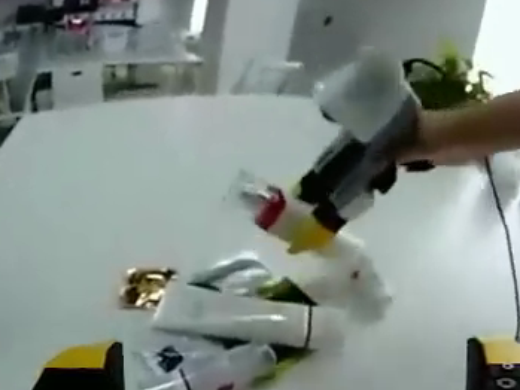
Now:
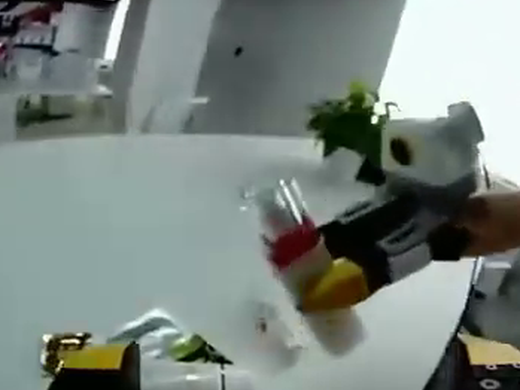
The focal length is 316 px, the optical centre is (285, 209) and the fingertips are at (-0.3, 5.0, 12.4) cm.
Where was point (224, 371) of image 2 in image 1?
[311, 315]
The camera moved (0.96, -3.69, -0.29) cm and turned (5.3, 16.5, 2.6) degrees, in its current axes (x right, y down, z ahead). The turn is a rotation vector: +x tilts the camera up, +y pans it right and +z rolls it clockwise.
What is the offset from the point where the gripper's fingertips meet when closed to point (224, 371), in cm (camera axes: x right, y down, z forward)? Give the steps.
Match in image 1: (311, 315)
Lens distortion: too large to triangulate
Estimated depth ≈ 28.9 cm
Right of the camera ≈ -6.2 cm
Down from the camera ≈ 16.6 cm
From the fingertips = (right, down, depth) − fingertips = (-6.2, 16.6, 28.9) − (-0.3, 5.0, 12.4) = (-5.9, 11.6, 16.5) cm
If I closed now, would that point be between the fingertips? no
